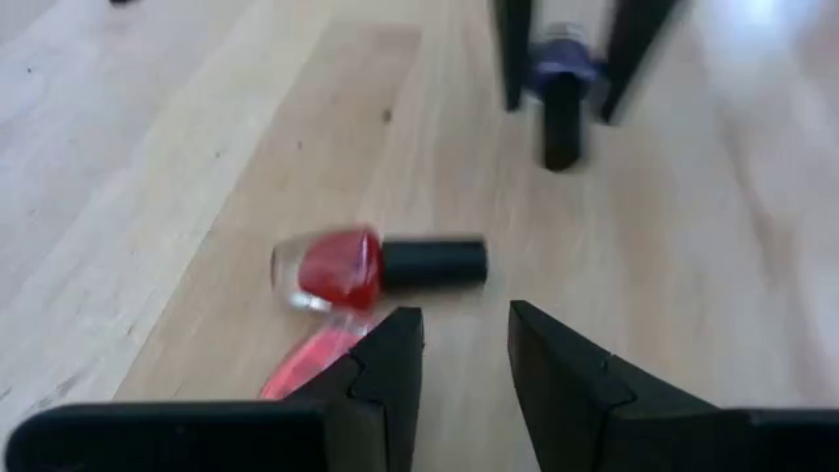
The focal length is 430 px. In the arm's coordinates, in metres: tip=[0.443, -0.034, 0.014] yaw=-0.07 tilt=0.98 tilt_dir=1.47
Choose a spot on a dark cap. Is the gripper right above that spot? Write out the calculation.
Dark cap: pixel (424, 264)
Spot straight below the gripper: (454, 343)
Offset right in the image ≈ -0.009 m
Offset up in the image ≈ 0.020 m
Image right, in the arm's axes = (cos(yaw), sin(yaw)) = (cos(-0.07), sin(-0.07)) = (0.998, -0.070)
Image up, in the arm's axes = (-sin(yaw), cos(yaw)) = (0.070, 0.998)
Move = offset right * image right + offset up * image up = -0.009 * (0.998, -0.070) + 0.020 * (0.070, 0.998) = (-0.008, 0.021) m
Goal = tip + move = (0.443, -0.034) + (-0.008, 0.021) = (0.435, -0.013) m
Length of the move = sqrt((-0.008)^2 + 0.021^2) = 0.022 m
Lined up (within 0.02 m)? 0.022 >= 0.02, so no
